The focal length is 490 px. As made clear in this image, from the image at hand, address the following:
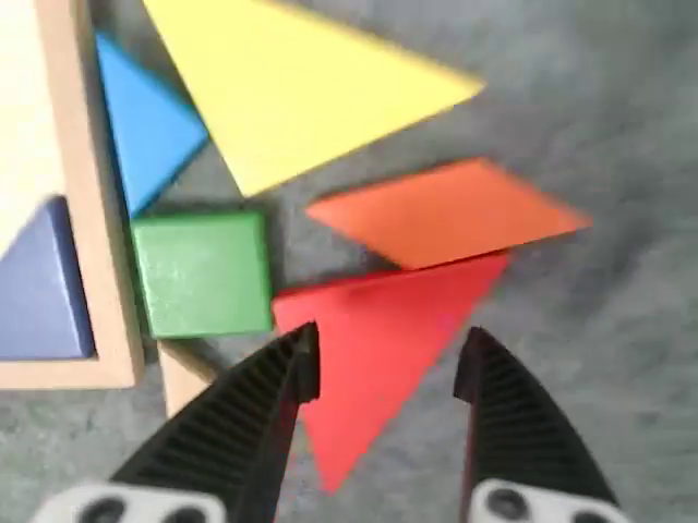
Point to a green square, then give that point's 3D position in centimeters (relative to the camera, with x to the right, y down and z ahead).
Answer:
[202,272], at (-4.1, 0.5, 14.3)

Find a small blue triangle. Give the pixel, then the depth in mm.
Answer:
(148, 124), 133 mm

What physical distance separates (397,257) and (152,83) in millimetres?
81

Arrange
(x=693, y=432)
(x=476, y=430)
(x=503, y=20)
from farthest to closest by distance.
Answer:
(x=693, y=432) → (x=503, y=20) → (x=476, y=430)

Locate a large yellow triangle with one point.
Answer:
(296, 87)

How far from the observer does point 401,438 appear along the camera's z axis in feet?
0.55

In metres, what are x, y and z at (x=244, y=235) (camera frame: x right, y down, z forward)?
(-0.028, -0.006, 0.139)

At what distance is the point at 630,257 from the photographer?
0.15 metres

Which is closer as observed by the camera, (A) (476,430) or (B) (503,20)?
(A) (476,430)

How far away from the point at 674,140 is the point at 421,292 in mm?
81

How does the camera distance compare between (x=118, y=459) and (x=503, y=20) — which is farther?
(x=118, y=459)

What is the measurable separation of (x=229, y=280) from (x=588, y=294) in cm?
10.7

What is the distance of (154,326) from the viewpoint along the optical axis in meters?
0.15

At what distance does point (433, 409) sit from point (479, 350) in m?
0.06

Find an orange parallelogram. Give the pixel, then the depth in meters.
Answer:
(447, 213), 0.137 meters

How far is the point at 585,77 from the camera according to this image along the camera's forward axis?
5.25 inches

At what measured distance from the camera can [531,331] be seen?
15.5 centimetres

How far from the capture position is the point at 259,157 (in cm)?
13.4

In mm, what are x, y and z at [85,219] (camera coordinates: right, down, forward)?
(-72, -10, 138)

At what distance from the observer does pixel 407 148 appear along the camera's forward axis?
141mm

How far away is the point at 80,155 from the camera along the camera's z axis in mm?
134

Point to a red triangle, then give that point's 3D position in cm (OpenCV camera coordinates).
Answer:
[383, 349], at (1.2, 2.8, 14.8)
